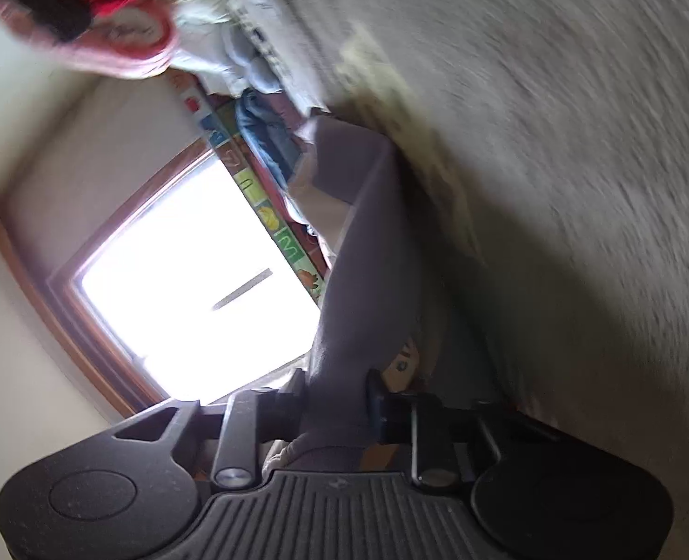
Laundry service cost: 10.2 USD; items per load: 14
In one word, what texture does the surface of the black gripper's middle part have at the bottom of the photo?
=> Ribbed
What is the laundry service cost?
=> The laundry service cost is 10.2 USD.
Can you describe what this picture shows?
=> A tilted view of a room shows a black gripper at a piece of grey fabric above a carpeted floor, with a bright window and some piled cloth behind it.
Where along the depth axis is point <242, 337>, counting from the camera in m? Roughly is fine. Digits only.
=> 1.9
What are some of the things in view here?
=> A window, grey cloth, carpet, a black gripper
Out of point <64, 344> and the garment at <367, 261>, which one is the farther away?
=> point <64, 344>
